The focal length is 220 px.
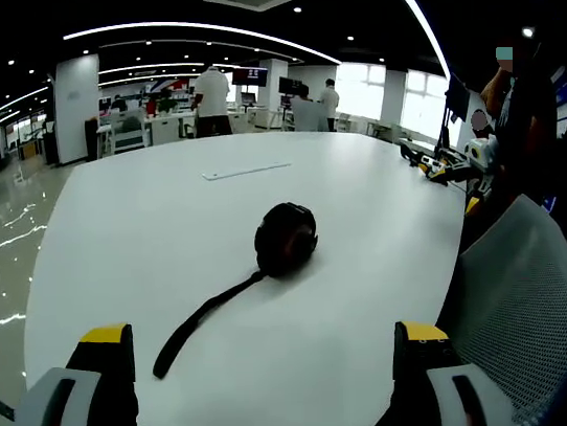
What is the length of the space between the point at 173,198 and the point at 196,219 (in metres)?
0.11

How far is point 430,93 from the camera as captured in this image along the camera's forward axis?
4.01 metres

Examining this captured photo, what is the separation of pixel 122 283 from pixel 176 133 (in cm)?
382.7

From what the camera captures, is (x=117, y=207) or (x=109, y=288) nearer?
(x=109, y=288)

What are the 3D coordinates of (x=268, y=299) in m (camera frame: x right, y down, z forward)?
(-0.018, 0.103, 0.248)

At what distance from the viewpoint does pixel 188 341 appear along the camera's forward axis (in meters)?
0.19

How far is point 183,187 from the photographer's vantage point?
1.629 ft

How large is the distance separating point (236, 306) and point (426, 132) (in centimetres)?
597.4

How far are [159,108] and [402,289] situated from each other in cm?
439.2

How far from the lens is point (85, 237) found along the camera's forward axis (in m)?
0.29

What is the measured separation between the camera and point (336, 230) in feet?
1.27

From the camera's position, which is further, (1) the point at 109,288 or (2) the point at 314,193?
(2) the point at 314,193

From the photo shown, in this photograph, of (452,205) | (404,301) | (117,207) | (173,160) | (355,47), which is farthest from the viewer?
(355,47)

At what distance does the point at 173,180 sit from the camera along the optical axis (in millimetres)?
532

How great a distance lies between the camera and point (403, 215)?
1.520 feet

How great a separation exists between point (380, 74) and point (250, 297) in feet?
21.96

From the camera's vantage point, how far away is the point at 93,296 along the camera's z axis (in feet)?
0.65

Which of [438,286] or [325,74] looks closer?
[438,286]

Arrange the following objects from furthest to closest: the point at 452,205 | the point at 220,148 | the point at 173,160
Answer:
the point at 220,148
the point at 173,160
the point at 452,205

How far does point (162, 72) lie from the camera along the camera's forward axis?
5.16 metres

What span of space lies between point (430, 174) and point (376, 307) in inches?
30.54

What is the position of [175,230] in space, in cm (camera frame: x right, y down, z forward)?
(-18.5, 3.0, 34.7)

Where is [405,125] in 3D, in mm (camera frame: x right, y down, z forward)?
(3200, -2292, 4840)
